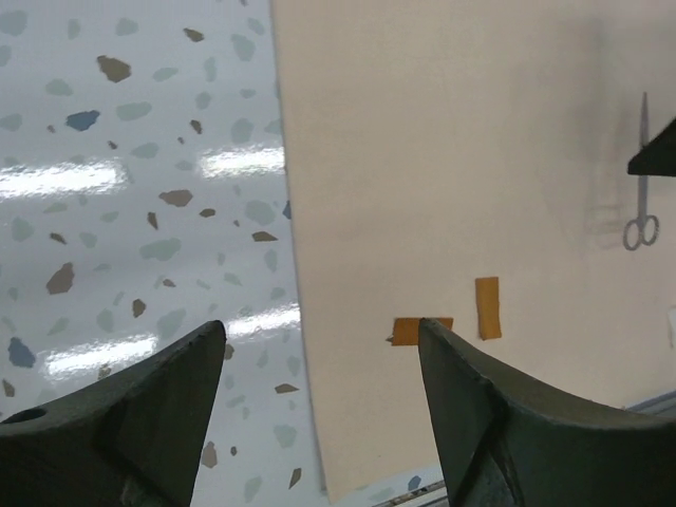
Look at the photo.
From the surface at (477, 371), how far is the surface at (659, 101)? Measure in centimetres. 46.7
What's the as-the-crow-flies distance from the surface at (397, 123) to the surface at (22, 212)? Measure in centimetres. 26.4
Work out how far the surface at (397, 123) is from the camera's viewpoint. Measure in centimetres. 32.4
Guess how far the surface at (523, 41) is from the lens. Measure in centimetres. 35.3
